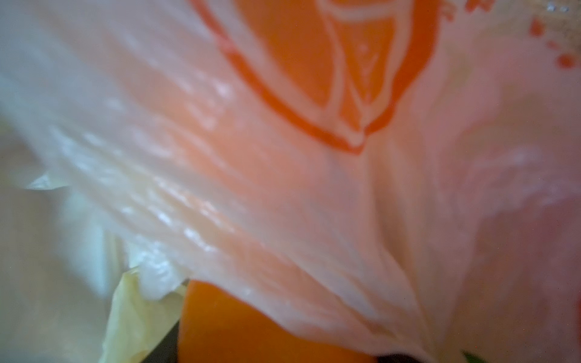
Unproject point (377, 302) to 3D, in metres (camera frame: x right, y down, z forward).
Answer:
(0.036, 0.046, 0.079)

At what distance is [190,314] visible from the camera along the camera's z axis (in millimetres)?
67

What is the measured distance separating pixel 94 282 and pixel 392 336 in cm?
18.2

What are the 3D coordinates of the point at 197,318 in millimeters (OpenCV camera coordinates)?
(-28, 43, 65)

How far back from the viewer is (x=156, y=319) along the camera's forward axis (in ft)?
0.426

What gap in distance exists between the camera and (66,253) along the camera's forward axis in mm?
138

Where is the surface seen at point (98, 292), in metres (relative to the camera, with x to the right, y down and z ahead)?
(-0.128, 0.076, 0.140)

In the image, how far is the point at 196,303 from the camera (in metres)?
0.069

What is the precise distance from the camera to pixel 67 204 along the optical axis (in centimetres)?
13.3

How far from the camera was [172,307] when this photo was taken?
132 millimetres

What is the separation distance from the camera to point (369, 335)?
0.069 m

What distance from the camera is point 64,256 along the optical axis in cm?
13.8

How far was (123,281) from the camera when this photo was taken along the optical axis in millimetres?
133
